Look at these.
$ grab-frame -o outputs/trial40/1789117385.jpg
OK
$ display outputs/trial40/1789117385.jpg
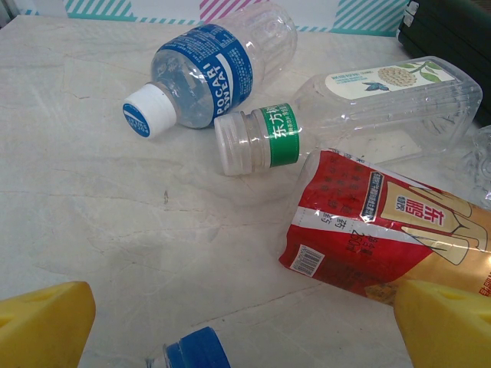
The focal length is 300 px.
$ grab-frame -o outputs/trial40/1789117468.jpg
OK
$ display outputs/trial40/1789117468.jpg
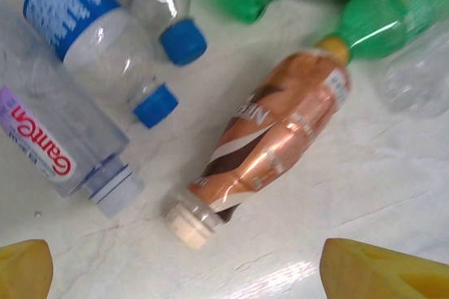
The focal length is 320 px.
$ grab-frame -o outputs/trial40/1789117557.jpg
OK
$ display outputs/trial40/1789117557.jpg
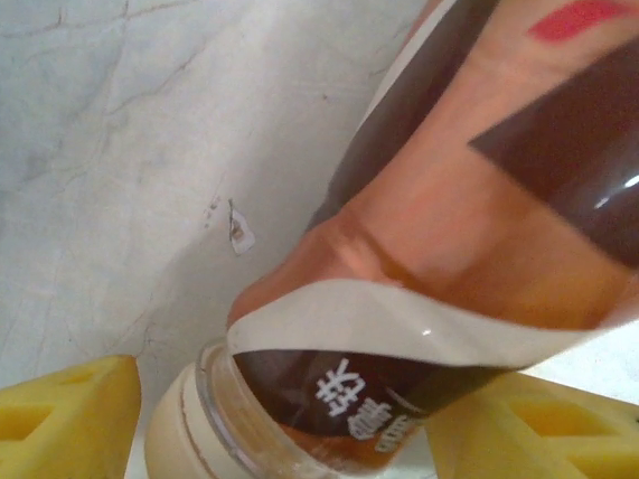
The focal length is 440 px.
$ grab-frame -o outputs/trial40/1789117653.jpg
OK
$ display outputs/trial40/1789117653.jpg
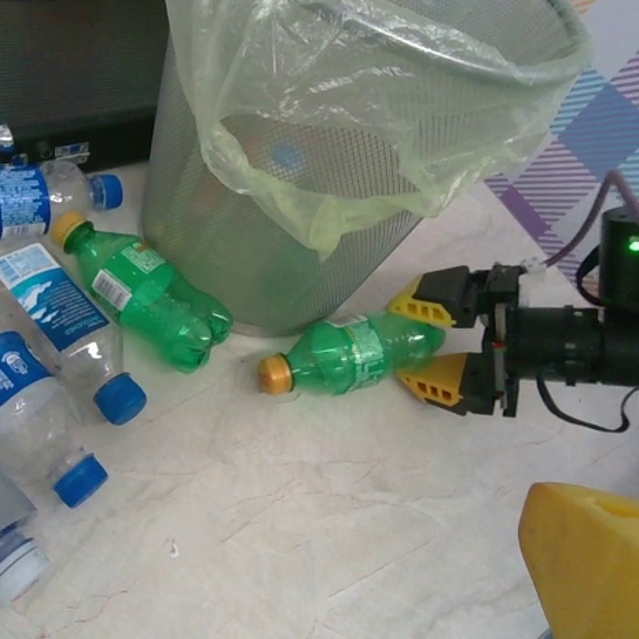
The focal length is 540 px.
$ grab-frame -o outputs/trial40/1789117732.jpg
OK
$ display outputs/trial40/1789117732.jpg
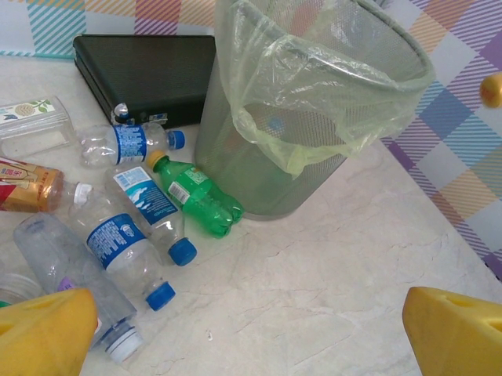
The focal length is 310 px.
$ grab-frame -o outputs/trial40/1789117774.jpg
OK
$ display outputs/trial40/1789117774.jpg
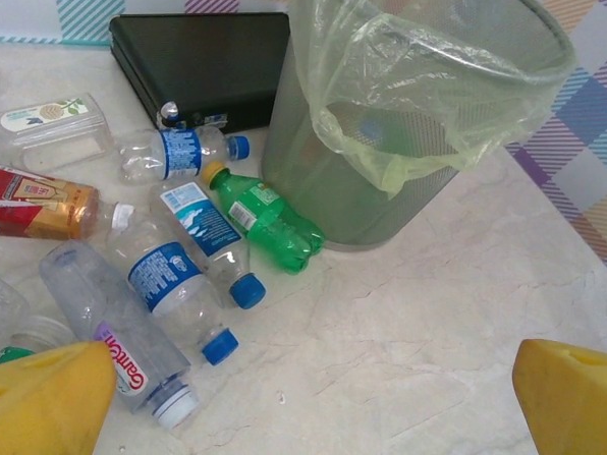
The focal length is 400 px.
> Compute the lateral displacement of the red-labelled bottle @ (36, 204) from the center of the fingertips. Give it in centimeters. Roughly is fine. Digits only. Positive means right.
-24
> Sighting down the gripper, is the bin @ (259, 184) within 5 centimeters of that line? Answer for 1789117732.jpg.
No
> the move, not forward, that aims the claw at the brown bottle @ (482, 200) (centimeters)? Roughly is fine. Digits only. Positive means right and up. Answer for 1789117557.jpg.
[2, 5]
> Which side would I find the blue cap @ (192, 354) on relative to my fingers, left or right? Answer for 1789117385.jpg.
left
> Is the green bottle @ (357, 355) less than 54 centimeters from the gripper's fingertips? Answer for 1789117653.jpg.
Yes
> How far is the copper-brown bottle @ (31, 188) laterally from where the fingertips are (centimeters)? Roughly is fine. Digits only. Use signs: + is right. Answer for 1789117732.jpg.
-24
